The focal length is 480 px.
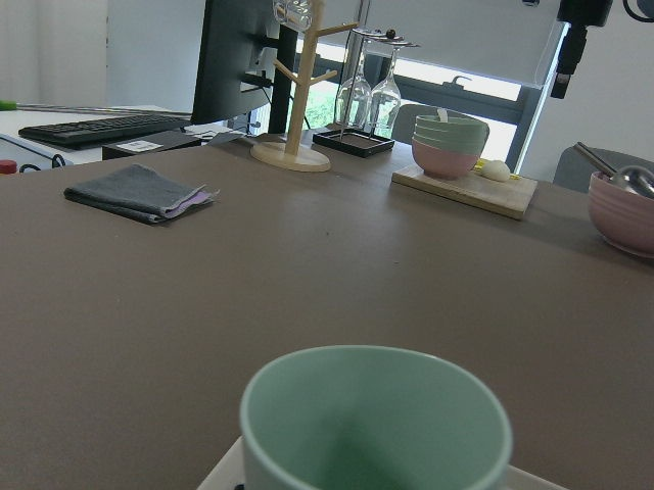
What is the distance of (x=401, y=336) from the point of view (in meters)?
0.40

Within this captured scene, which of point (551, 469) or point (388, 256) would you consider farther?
point (388, 256)

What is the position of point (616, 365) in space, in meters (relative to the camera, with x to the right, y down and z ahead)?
(0.255, 0.104, 0.418)

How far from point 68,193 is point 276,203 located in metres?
0.25

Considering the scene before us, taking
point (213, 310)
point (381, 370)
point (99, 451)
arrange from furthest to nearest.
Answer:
point (213, 310) > point (99, 451) > point (381, 370)

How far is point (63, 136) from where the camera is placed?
1002mm

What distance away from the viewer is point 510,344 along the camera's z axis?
41.8 centimetres

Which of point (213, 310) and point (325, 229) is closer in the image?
point (213, 310)

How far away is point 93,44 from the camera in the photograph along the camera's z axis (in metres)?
1.96

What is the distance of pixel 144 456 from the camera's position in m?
0.24

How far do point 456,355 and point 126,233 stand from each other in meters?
0.34

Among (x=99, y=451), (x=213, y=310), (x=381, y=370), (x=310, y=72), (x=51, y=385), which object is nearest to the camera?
(x=381, y=370)

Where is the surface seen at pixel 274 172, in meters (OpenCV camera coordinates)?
(-0.088, -0.125, 0.784)

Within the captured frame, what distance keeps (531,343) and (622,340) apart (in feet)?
0.37

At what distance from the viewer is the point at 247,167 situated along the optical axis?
2.558ft

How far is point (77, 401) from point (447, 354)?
0.867 ft

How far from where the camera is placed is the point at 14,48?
6.586ft

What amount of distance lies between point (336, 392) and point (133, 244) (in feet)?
1.15

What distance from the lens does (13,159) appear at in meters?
0.80

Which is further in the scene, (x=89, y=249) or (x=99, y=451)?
(x=89, y=249)

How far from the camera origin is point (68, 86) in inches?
81.38

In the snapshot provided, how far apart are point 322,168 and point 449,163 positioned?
0.23m

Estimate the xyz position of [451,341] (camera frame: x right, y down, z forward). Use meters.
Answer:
(0.105, 0.080, 0.405)
